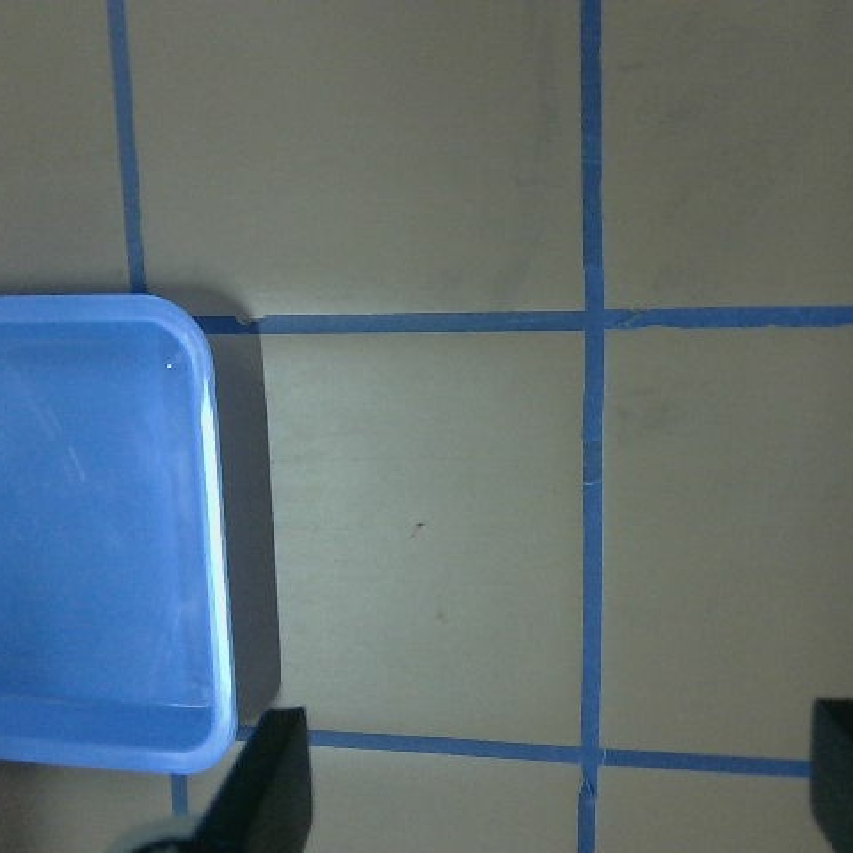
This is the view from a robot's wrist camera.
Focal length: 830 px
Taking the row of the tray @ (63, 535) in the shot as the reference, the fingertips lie below it.
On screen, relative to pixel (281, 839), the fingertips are higher.
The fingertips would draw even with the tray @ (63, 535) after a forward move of 31.0 centimeters.
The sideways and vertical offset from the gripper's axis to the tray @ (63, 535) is 26.0 centimeters to the left and 4.0 centimeters down.
